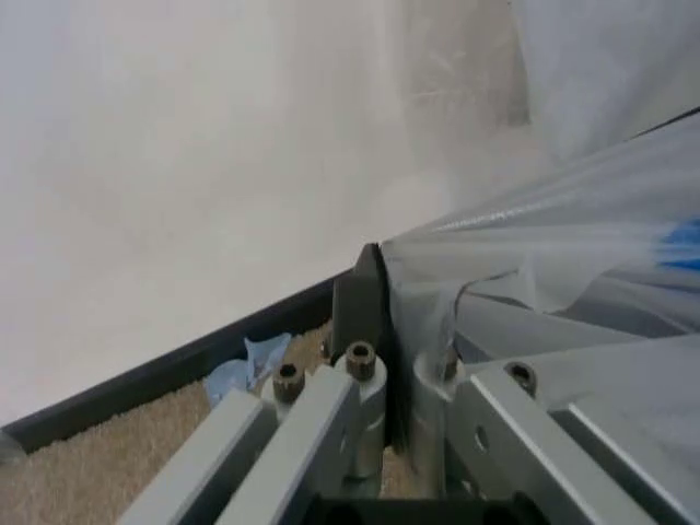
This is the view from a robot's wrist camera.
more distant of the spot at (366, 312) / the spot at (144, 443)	the spot at (144, 443)
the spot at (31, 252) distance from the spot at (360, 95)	26.4cm
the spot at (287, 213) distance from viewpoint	30.3cm
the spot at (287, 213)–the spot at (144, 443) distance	27.2cm
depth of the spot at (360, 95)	25.1cm
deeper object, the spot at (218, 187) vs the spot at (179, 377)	the spot at (179, 377)
